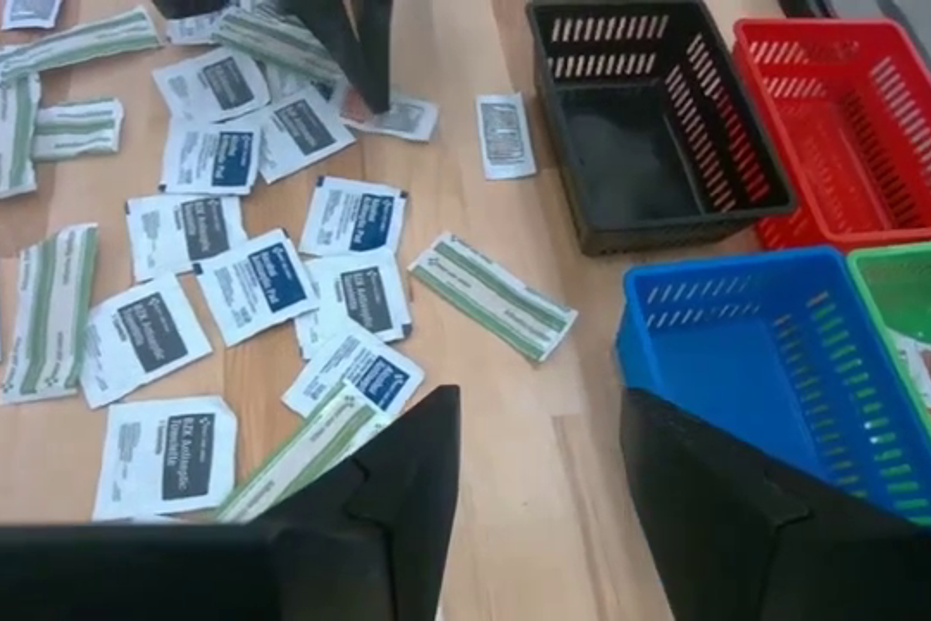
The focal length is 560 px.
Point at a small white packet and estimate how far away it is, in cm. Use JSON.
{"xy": [168, 463], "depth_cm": 24.7}
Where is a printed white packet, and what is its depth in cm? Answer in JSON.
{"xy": [183, 226], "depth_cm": 29.4}
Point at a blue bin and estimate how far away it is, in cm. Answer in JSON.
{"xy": [750, 342], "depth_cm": 30.3}
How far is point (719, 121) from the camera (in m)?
0.33
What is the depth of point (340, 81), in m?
0.35
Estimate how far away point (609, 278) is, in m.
0.31
